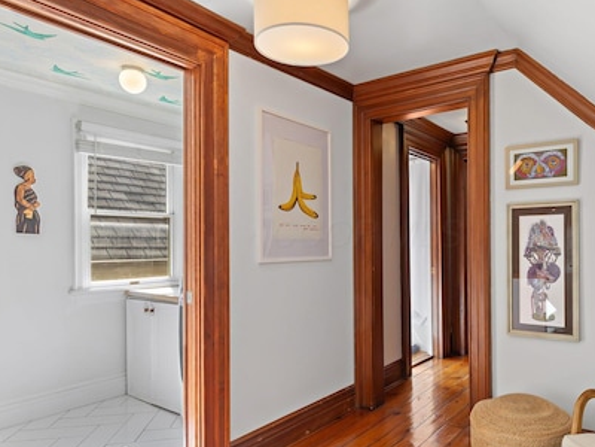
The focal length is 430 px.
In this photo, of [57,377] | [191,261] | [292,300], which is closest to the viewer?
[191,261]

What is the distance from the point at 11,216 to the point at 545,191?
3588mm

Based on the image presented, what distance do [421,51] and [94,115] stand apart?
2.62 metres

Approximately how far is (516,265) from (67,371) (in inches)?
131

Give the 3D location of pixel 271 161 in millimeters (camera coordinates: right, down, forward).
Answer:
(-139, -376, 2715)

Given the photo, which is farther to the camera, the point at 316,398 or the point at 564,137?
the point at 316,398

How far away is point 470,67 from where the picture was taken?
2682mm

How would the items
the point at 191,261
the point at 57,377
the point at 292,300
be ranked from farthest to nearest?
1. the point at 57,377
2. the point at 292,300
3. the point at 191,261

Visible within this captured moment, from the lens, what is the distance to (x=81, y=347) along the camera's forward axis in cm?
362

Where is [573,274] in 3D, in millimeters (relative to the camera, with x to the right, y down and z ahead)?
(1637, 304, 2328)

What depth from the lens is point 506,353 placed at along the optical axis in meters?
2.56

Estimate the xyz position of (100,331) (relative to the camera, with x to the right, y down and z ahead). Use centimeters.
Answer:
(-152, 86, 372)

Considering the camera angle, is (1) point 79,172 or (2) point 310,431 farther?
(1) point 79,172

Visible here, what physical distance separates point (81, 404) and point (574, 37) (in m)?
4.04

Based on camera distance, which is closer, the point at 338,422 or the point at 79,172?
the point at 338,422

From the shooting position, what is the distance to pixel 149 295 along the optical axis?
355cm

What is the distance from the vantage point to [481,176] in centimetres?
266

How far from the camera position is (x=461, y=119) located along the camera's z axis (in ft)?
13.2

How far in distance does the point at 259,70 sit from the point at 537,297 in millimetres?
2168

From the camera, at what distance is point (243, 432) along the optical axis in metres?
2.48

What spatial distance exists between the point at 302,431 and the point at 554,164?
230 cm

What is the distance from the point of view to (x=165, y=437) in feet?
9.74

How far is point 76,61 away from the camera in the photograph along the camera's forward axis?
3151mm
